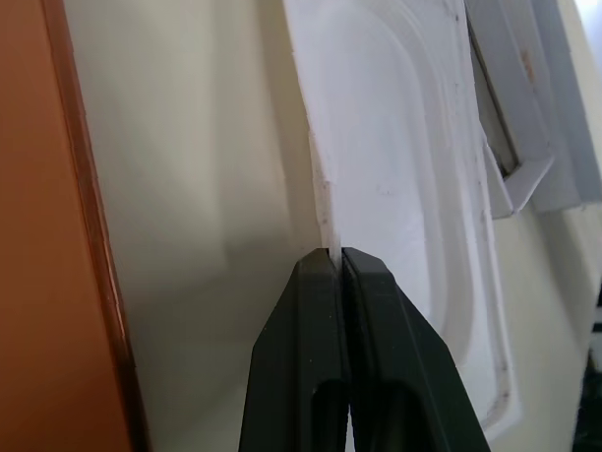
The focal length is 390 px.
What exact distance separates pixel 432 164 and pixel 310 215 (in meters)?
0.068

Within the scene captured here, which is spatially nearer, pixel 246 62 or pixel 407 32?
pixel 246 62

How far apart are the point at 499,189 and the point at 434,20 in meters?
0.085

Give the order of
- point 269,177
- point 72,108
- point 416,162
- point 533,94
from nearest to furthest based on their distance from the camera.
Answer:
point 72,108 < point 269,177 < point 416,162 < point 533,94

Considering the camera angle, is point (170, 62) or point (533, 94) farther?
point (533, 94)

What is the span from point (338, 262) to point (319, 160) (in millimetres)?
32

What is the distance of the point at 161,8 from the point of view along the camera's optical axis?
0.091 m

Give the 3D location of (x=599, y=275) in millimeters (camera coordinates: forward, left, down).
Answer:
(381, -295, 49)

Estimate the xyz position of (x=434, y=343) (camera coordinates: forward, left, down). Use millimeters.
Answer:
(66, -23, 20)

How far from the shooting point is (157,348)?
0.240 ft

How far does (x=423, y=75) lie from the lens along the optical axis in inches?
6.10

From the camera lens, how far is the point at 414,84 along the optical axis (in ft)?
0.497

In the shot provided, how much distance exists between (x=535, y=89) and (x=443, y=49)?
0.103m

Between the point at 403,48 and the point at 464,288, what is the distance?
0.095 metres

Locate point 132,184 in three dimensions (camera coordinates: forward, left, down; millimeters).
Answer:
(77, 34, -8)

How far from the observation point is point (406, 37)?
152mm

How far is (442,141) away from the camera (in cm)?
15.5

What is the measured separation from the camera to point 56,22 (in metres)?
0.067

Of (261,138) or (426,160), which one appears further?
(426,160)

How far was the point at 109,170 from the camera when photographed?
7.4cm

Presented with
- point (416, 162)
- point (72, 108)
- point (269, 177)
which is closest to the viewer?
point (72, 108)

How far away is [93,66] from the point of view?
7.5cm

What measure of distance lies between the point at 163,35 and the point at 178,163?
0.031 metres
